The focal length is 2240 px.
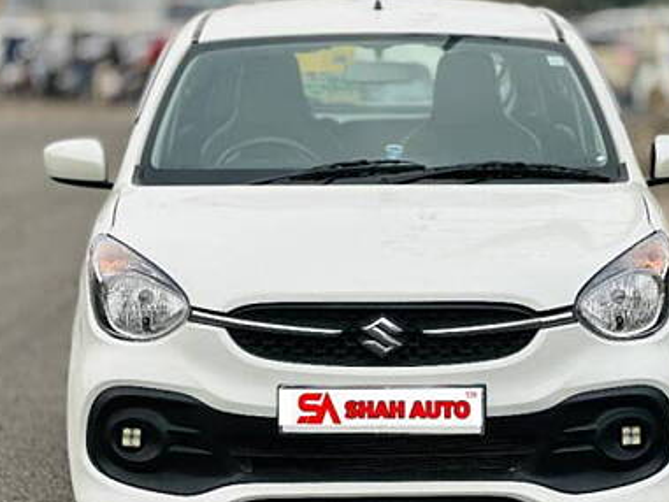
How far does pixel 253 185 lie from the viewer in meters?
6.72

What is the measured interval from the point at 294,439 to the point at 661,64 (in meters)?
27.9

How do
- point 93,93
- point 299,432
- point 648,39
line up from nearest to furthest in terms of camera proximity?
point 299,432, point 648,39, point 93,93

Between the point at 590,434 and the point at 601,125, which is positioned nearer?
the point at 590,434

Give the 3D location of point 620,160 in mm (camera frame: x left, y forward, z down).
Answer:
(-885, 6926, -280)

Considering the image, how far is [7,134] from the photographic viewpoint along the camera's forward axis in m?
32.4

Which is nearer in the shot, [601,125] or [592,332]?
[592,332]

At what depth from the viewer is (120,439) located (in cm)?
602

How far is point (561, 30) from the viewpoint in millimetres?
7610

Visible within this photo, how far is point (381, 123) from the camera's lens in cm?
730

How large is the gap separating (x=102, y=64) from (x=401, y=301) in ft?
128

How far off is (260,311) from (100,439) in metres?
0.57

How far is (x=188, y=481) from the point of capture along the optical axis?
5.96 meters

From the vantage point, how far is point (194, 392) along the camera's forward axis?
5.92 meters

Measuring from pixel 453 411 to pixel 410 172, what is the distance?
117cm

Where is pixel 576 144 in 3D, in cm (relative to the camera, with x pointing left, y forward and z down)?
(-76, 707, -33)

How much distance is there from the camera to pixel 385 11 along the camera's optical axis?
25.2 feet

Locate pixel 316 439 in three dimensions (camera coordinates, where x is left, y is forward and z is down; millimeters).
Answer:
(46, 5844, 491)

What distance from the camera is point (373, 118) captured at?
7.59 metres

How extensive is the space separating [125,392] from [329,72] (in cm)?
186

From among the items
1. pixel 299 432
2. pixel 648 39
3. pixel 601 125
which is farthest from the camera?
pixel 648 39

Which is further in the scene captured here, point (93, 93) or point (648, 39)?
point (93, 93)

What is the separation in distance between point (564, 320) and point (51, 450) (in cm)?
310
